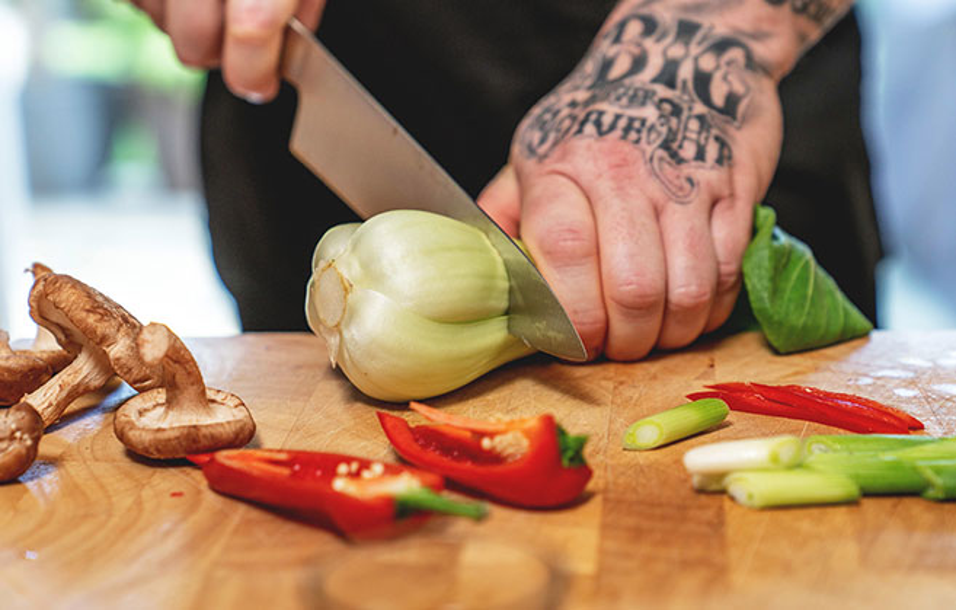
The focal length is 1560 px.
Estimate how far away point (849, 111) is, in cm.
82.8
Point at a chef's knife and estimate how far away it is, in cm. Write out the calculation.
Position in the image: (402, 179)
Endpoints: (283, 63), (585, 357)
Apparent span = √((585 − 283)² + (357 − 63)²) = 421 px
True span ≈ 18.1 cm
Depth = focal length × true span ÷ apparent span = 1560 × 18.1 ÷ 421 = 67.1 cm
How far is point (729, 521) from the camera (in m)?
0.502
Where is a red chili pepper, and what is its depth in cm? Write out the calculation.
Position in the image: (332, 489)
Endpoints: (189, 457), (483, 513)
Apparent span = √((483 − 189)² + (513 − 457)²) = 299 px
True span ≈ 9.7 cm
Depth = focal length × true span ÷ apparent span = 1560 × 9.7 ÷ 299 = 50.6 cm
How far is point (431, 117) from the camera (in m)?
0.833
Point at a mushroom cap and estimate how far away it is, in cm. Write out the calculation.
Position in the image: (182, 425)
Endpoints: (114, 427), (255, 424)
Apparent span = √((255 − 114)² + (427 − 424)²) = 141 px
True span ≈ 4.9 cm
Depth = focal length × true span ÷ apparent span = 1560 × 4.9 ÷ 141 = 54.2 cm
